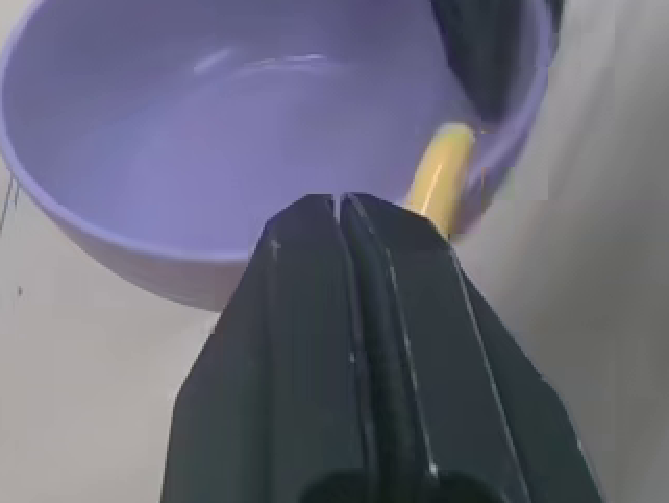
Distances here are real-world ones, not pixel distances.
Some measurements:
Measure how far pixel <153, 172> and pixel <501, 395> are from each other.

0.166m.

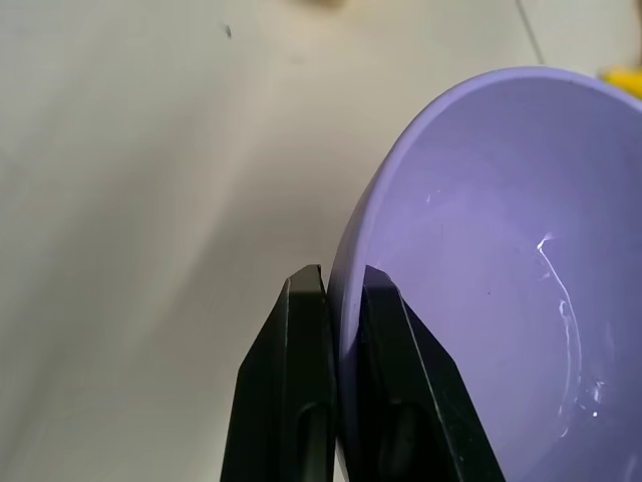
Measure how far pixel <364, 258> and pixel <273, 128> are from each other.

0.141m.

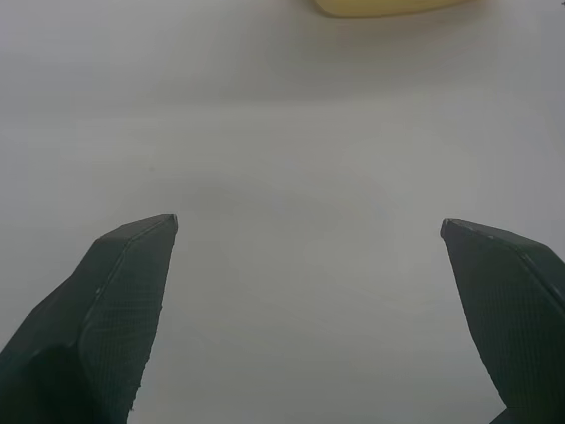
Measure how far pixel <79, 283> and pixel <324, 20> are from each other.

0.227m.

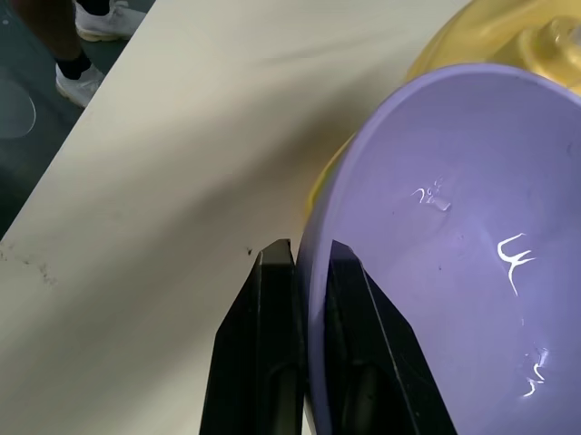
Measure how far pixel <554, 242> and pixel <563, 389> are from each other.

0.057m.

